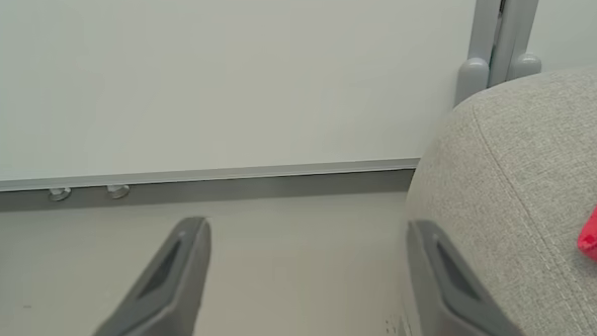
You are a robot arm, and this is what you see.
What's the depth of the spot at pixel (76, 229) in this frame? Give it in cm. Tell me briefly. About 73.5 cm from the camera.
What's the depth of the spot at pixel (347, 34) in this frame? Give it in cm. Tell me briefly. About 60.5 cm from the camera.
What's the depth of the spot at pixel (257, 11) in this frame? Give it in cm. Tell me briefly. About 58.9 cm from the camera.
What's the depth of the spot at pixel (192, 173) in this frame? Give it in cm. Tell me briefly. About 72.3 cm from the camera.
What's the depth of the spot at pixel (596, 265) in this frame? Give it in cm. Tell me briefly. About 23.7 cm from the camera.
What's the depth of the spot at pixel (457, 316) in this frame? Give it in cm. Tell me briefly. About 8.2 cm from the camera.
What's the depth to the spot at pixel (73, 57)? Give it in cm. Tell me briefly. Roughly 61.9 cm from the viewpoint.
